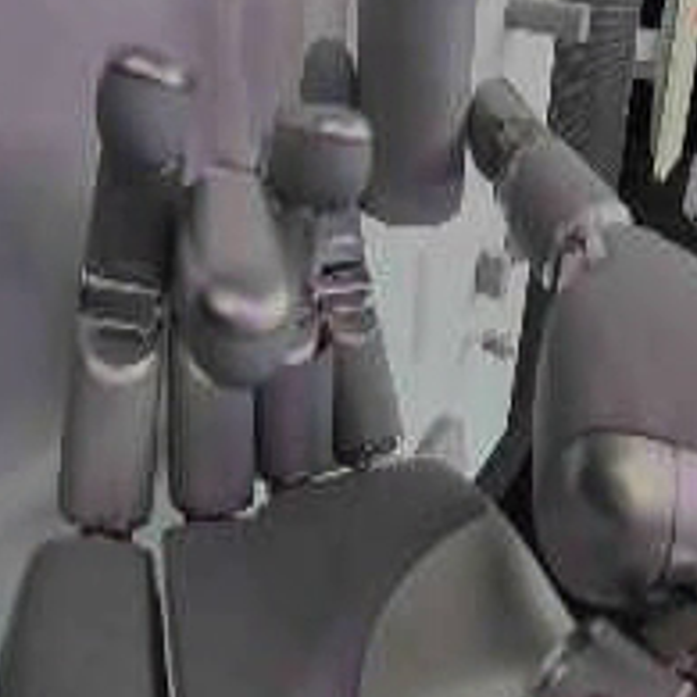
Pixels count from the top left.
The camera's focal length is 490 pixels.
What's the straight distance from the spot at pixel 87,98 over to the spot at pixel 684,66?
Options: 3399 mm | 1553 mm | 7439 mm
1553 mm
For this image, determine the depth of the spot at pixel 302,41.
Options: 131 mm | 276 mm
131 mm
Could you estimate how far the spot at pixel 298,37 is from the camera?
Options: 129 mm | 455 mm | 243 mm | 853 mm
129 mm
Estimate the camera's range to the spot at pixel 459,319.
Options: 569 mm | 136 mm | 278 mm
278 mm
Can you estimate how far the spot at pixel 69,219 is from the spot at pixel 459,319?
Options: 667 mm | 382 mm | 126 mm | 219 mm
219 mm
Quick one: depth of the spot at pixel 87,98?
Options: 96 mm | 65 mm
96 mm
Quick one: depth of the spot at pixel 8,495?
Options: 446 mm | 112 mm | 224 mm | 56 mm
112 mm
